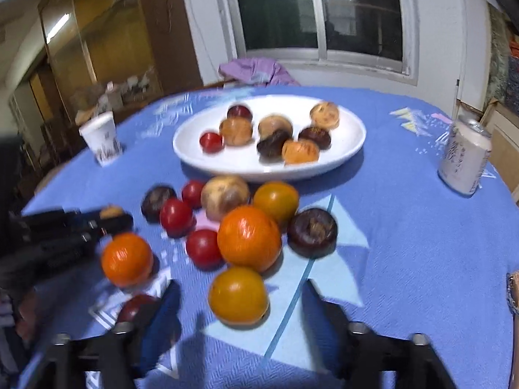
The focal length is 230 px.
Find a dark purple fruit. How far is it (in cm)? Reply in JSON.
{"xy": [312, 232], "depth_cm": 16.5}
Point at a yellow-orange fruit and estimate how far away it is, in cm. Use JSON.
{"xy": [239, 295], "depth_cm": 12.5}
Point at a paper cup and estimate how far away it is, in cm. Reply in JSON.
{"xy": [102, 142], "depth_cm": 33.4}
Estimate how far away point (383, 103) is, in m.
0.39
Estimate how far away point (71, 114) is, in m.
1.42
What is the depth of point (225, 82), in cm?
105.6
